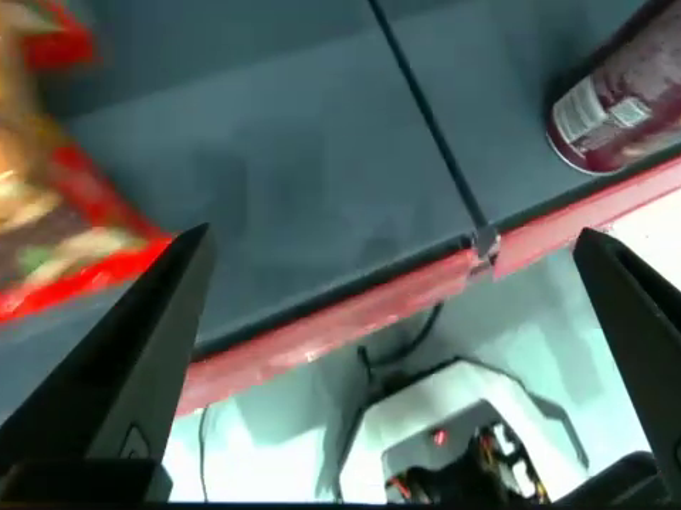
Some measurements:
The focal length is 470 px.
camera range to the maroon chip can at x=678, y=71 (mm) = 194
camera range to pixel x=592, y=43 (mm) = 297
distant one of pixel x=118, y=242, pixel x=466, y=119 = pixel x=466, y=119
